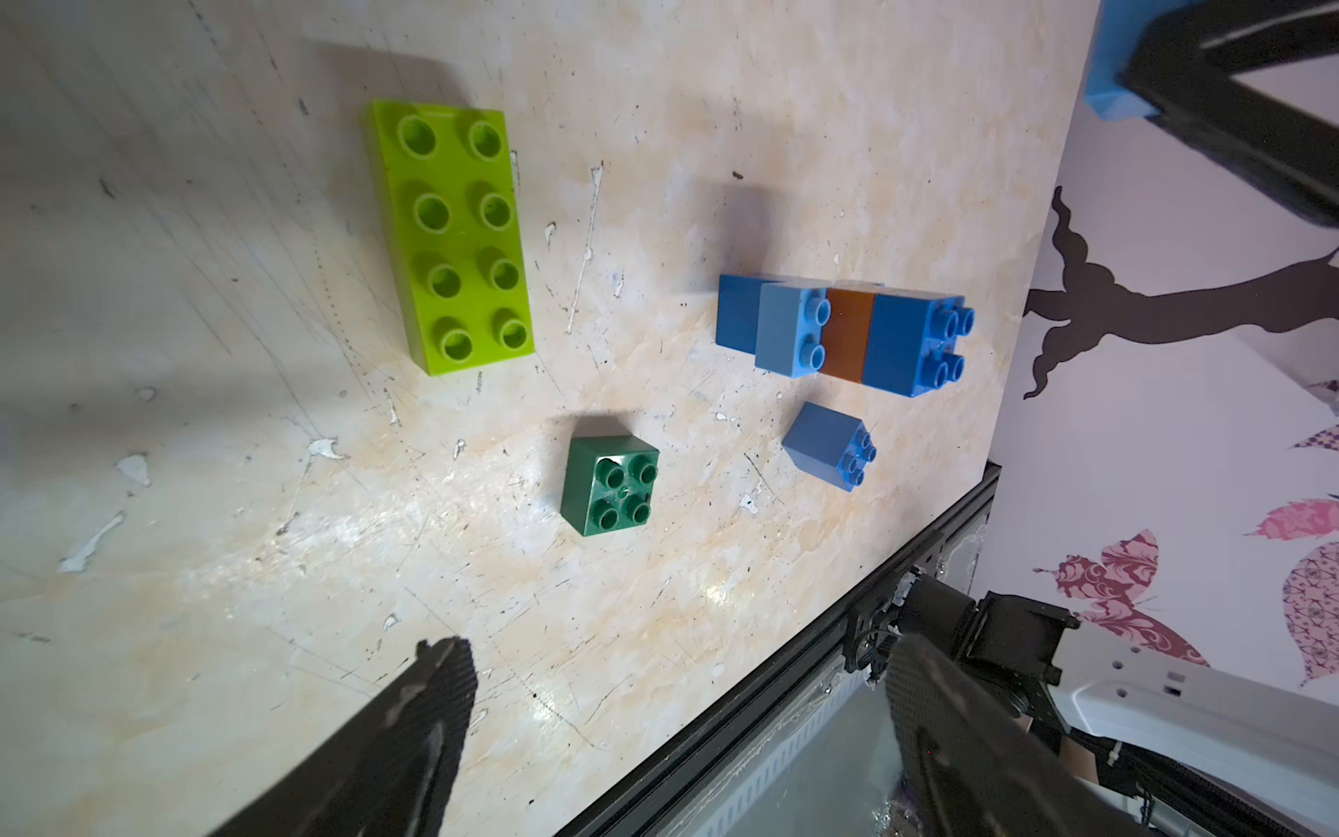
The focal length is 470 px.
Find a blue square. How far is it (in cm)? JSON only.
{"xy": [830, 446], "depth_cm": 27.2}
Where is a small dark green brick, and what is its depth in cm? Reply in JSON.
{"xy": [611, 463], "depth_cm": 17.7}
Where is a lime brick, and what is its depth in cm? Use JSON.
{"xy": [439, 152], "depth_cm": 11.8}
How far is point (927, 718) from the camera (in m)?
0.082
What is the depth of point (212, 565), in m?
0.123
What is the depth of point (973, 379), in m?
0.510
